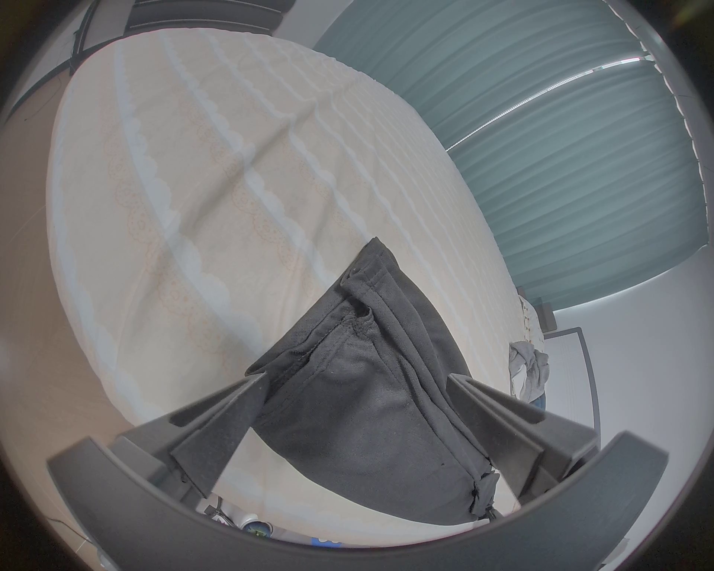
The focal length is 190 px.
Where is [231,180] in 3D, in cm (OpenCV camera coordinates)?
(-9.6, -8.0, 12.0)

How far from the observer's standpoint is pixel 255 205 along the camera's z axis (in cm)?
13.1

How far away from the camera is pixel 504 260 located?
1.417 metres

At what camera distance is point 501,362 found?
1.506 feet

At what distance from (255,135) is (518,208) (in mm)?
1732

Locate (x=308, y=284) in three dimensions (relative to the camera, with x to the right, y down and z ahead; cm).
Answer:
(-3.6, -0.1, 14.5)

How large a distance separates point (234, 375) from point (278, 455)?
59 mm

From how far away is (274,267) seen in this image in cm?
13.0

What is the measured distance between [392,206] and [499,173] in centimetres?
149.2

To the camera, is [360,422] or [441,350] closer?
[360,422]

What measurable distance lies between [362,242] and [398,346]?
0.109 m

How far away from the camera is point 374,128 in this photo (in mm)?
326

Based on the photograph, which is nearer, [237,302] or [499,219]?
[237,302]

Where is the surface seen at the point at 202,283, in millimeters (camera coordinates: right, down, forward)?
(-92, -1, 97)

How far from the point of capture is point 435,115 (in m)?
1.099

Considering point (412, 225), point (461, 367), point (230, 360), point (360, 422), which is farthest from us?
point (412, 225)

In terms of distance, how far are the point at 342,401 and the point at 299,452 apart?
0.146ft

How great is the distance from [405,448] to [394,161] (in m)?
0.428

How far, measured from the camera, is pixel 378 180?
259 millimetres

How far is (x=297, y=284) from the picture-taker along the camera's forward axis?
0.138 m

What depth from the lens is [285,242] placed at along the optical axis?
0.460ft

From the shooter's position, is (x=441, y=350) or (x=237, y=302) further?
(x=441, y=350)

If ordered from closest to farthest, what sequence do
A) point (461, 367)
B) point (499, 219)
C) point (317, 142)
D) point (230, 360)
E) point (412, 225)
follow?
point (230, 360)
point (317, 142)
point (461, 367)
point (412, 225)
point (499, 219)
